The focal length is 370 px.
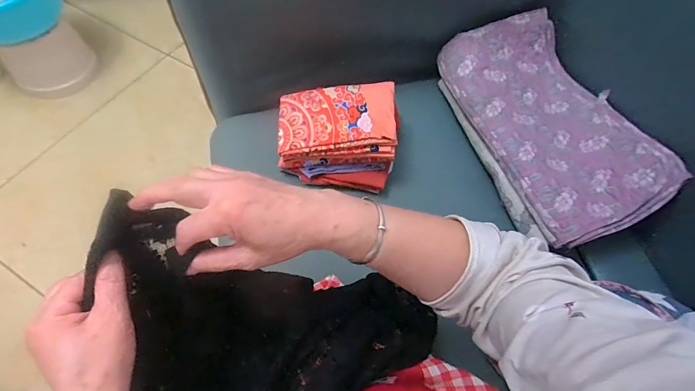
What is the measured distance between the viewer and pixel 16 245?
972 mm

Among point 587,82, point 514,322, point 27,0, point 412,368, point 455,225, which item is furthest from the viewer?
point 27,0

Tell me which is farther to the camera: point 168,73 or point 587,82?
point 168,73

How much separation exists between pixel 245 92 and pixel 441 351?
21.33 inches

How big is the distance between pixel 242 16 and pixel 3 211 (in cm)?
96.3

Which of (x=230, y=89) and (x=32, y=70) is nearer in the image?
(x=230, y=89)

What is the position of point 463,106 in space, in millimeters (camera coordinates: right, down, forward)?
(212, -163, 679)

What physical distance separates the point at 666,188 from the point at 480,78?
325mm

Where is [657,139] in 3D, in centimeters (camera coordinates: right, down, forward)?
(47.2, -8.6, 56.8)

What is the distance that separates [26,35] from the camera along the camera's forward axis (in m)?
1.039

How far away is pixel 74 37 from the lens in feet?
3.776

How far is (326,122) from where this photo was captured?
0.620m

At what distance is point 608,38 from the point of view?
56.2 cm

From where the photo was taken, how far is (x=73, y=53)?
1133 millimetres

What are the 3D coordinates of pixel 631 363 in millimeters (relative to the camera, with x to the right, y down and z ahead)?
(157, 93, 208)

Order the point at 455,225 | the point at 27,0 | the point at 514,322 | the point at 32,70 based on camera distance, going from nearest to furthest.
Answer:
the point at 514,322, the point at 455,225, the point at 27,0, the point at 32,70

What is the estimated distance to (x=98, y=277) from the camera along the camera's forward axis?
0.288 meters

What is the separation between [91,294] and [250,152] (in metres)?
0.486

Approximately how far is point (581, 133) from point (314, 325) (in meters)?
0.555

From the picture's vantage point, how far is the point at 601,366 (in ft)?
0.718

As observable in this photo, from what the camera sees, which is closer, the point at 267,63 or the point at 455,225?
the point at 455,225

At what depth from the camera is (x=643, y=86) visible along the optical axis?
0.477 metres

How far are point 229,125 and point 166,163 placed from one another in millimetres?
470
